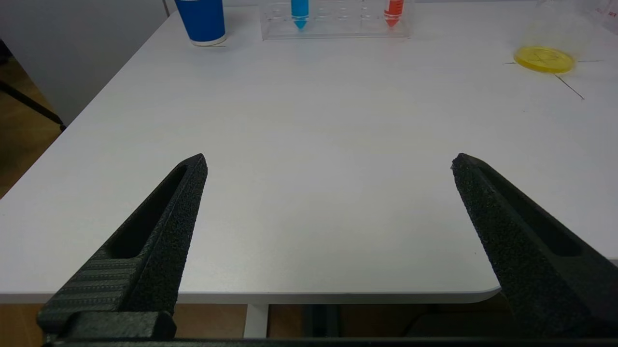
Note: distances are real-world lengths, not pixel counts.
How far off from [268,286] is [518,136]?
0.32 m

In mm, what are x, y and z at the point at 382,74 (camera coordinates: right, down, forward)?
(110, -139, 445)

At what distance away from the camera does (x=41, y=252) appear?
10.49 inches

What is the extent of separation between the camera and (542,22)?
45.8cm

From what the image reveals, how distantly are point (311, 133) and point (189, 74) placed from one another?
0.749 ft

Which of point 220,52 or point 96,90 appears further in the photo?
point 96,90

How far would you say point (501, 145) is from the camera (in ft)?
1.12

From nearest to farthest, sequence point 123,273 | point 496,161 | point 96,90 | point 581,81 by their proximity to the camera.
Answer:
point 123,273, point 496,161, point 581,81, point 96,90

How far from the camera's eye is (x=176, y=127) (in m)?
0.38

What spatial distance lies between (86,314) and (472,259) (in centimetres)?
26.2

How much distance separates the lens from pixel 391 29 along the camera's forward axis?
0.54 metres

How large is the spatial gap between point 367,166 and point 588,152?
24.3 cm

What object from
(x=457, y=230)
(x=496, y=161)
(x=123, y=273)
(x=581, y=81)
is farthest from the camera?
(x=581, y=81)

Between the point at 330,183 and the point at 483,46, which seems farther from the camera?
the point at 483,46

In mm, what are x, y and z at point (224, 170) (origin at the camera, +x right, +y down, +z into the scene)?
(-85, 0, 326)

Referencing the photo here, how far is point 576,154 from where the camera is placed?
1.088ft

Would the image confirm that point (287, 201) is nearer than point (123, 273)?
No

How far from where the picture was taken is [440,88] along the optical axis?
0.42 m

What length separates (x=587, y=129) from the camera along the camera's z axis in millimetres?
357

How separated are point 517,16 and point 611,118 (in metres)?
0.29

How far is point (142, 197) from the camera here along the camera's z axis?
0.999 ft

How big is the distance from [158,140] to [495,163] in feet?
1.23

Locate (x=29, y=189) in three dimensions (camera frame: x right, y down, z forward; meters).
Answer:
(-0.285, 0.019, 0.318)
